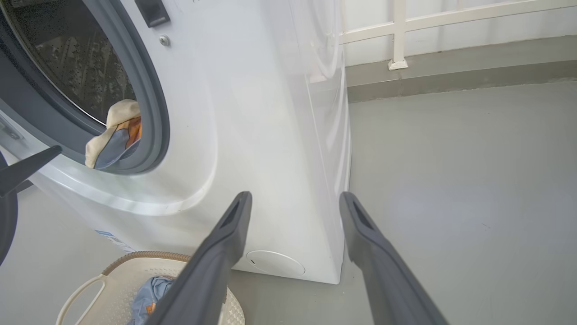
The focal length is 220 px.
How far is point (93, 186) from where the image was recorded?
0.368m

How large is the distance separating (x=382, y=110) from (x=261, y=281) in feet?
2.094

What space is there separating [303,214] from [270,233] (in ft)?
0.242

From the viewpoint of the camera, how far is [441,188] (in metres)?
0.474

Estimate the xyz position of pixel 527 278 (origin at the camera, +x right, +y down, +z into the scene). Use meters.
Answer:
(0.362, 0.176, 0.310)

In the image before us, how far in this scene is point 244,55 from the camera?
0.146 meters

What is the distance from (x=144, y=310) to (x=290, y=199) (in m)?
0.374

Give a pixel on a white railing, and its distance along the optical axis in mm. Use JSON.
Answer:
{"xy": [396, 31], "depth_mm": 731}

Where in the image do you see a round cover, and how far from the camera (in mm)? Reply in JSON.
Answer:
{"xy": [275, 262], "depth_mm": 359}

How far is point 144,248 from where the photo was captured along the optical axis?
48.4 cm

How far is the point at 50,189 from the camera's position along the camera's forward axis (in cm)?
39.3

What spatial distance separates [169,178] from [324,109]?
226 millimetres

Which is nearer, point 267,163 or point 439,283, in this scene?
point 267,163

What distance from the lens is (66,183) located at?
36.3cm

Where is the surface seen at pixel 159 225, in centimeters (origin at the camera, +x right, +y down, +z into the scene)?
(-21.9, 10.8, 37.3)

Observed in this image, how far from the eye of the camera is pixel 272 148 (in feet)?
0.635

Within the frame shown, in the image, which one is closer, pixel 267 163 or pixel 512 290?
pixel 267 163

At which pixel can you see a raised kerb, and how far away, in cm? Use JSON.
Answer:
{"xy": [451, 77], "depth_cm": 70.0}

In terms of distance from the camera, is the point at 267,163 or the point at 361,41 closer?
the point at 267,163

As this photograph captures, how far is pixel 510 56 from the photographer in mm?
681
